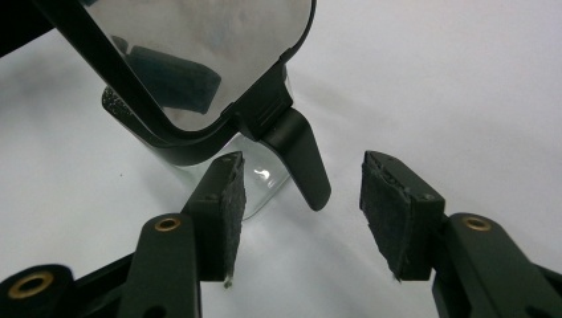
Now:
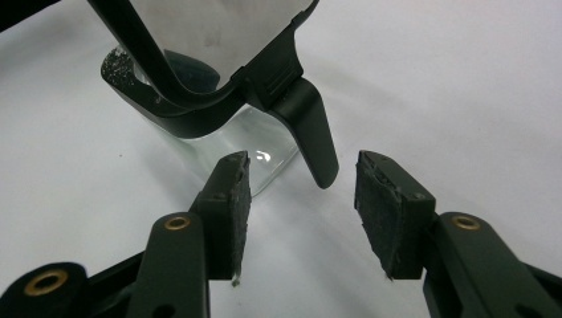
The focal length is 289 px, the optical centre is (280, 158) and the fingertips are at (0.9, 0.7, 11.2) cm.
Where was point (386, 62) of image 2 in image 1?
[380, 83]
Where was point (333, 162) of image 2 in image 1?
[325, 185]
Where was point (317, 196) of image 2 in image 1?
[312, 217]
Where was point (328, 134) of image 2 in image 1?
[318, 160]
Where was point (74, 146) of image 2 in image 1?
[76, 166]
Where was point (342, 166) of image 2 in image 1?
[335, 187]
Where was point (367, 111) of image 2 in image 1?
[361, 132]
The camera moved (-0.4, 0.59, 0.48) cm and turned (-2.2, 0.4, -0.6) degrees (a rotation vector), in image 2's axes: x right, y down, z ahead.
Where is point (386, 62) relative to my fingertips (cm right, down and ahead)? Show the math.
In image 1: (380, 83)
Lens distortion: small
With the camera's turn undone = (380, 83) rotated by (2.2, -0.4, 0.6) degrees = (380, 72)
Shift in y = 72 − 62 = 10 px
Pixels from centre = 72 − 158 = -86 px
Depth = (focal length × move down − pixels from centre × move ahead) ÷ shift = (289 × 0.59 − (-86) × 0.48) ÷ 10 = (170.51 − (-41.28)) ÷ 10 = 211.79 ÷ 10 = 21.2 cm
Right of the camera = (x − centre x) × depth ÷ focal length = (386 − 280) × 21.2 ÷ 289 = 7.8 cm
Down from the camera = (y − centre y) × depth ÷ focal length = (62 − 158) × 21.2 ÷ 289 = -7.0 cm
Offset = (right, down, depth) − fingertips = (7.8, -7.0, 21.2) − (0.9, 0.7, 11.2) = (6.9, -7.7, 10.0) cm
Would closing now pinch that exact spot? no
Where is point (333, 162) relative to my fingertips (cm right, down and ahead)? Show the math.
In image 1: (325, 185)
Lens distortion: small
With the camera's turn undone = (325, 185) rotated by (2.2, -0.4, 0.6) degrees = (323, 174)
Shift in y = 174 − 162 = 12 px
Pixels from centre = 174 − 158 = 16 px
Depth = (focal length × move down − pixels from centre × move ahead) ÷ shift = (289 × 0.59 − 16 × 0.48) ÷ 12 = (170.51 − 7.68) ÷ 12 = 162.83 ÷ 12 = 13.6 cm
Right of the camera = (x − centre x) × depth ÷ focal length = (333 − 280) × 13.6 ÷ 289 = 2.5 cm
Down from the camera = (y − centre y) × depth ÷ focal length = (162 − 158) × 13.6 ÷ 289 = 0.2 cm
Offset = (right, down, depth) − fingertips = (2.5, 0.2, 13.6) − (0.9, 0.7, 11.2) = (1.6, -0.5, 2.4) cm
Would closing now pinch that exact spot? no
